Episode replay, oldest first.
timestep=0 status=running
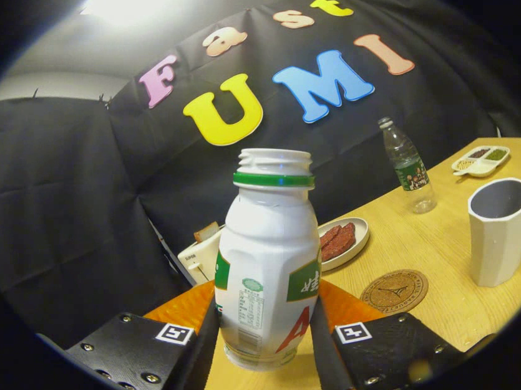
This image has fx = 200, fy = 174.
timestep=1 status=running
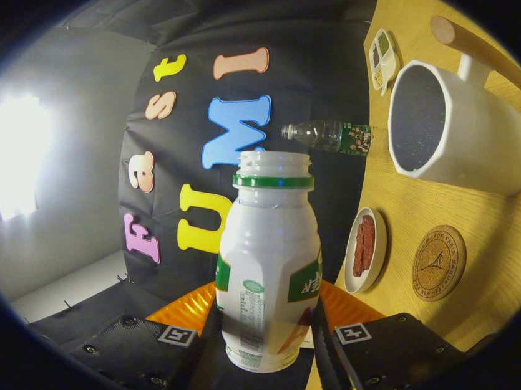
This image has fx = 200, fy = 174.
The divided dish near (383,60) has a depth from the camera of 312 millimetres.
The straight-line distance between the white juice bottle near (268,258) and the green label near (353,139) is 309 millimetres.
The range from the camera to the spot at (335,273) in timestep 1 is 705 millimetres.
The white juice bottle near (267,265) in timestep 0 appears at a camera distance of 81 millimetres.
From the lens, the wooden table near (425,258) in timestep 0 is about 205 millimetres away.
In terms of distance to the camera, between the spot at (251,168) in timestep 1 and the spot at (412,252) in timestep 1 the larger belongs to the spot at (412,252) in timestep 1.
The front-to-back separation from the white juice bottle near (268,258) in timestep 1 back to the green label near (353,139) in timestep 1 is 229 millimetres.
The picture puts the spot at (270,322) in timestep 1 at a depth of 81 millimetres.
